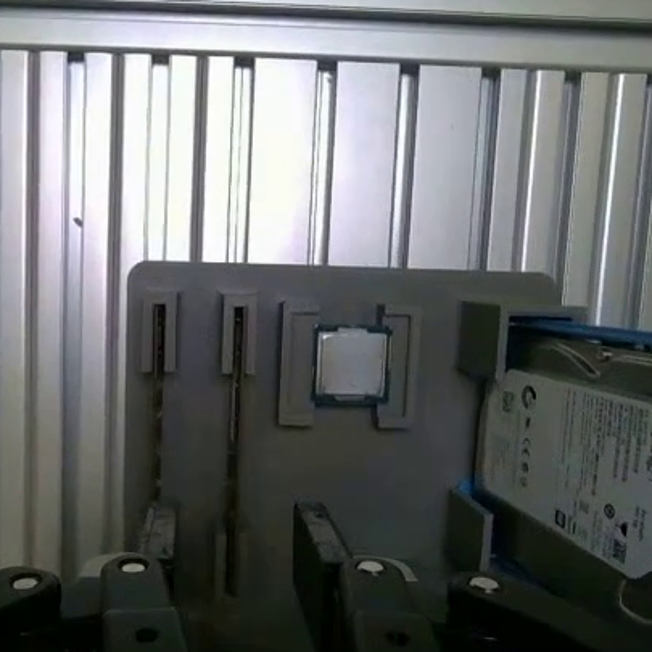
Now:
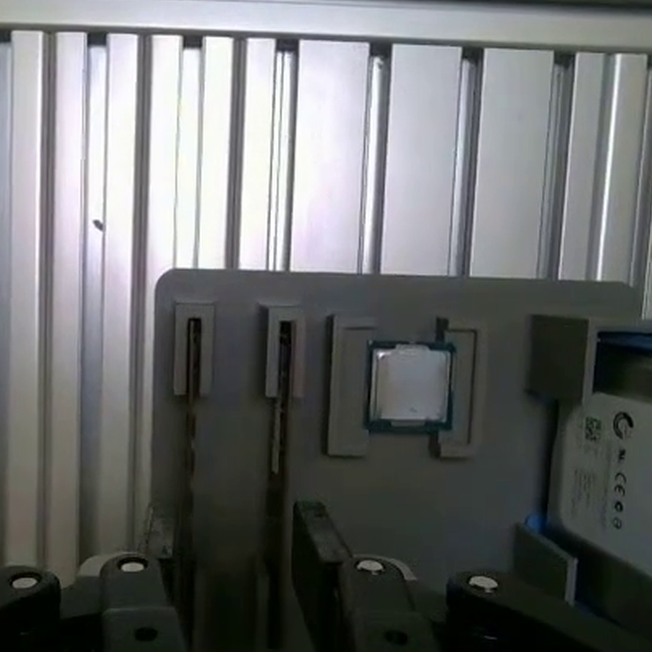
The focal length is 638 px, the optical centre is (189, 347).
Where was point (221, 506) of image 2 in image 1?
[187, 471]
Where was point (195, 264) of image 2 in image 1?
[163, 257]
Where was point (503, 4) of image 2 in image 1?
[436, 25]
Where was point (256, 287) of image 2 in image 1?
[216, 277]
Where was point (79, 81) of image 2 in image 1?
[60, 95]
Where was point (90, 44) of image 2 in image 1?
[70, 62]
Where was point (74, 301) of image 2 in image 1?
[57, 292]
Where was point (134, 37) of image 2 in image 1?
[108, 56]
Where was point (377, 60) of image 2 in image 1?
[326, 75]
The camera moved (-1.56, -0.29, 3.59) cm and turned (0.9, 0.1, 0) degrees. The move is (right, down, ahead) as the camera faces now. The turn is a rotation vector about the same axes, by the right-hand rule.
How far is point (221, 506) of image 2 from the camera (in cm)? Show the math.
Match in image 1: (187, 471)
Lens distortion: small
Without the rotation = (187, 471) rotated by (-0.9, -0.1, 0) degrees = (186, 481)
Shift in x = 186 - 221 = -35 px
Pixels from centre = 186 - 189 = -3 px
Depth = (focal length * move right - pixels from centre * move ahead) / shift = (638 * (-1.56) - (-3) * 3.59) / (-35) = (-995.28 - (-10.77)) / (-35) = -984.51 / (-35) = 28.1 cm
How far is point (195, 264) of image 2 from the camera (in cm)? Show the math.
Match in image 1: (163, 257)
Lens distortion: small
Without the rotation = (163, 257) rotated by (-0.9, -0.1, 0) degrees = (162, 267)
Shift in x = 162 - 195 = -33 px
Pixels from centre = 162 - 189 = -27 px
Depth = (focal length * move right - pixels from centre * move ahead) / shift = (638 * (-1.56) - (-27) * 3.59) / (-33) = (-995.28 - (-96.93)) / (-33) = -898.35 / (-33) = 27.2 cm
